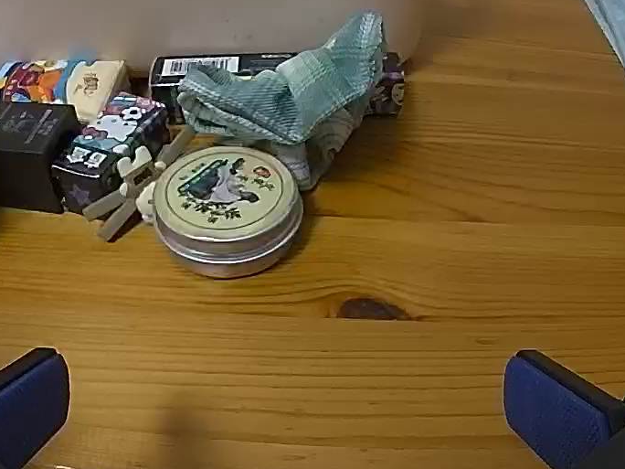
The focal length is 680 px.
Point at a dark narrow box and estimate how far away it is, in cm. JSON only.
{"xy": [19, 143], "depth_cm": 25.2}
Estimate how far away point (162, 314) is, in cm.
23.0
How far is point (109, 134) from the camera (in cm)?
26.6
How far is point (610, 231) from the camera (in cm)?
25.6
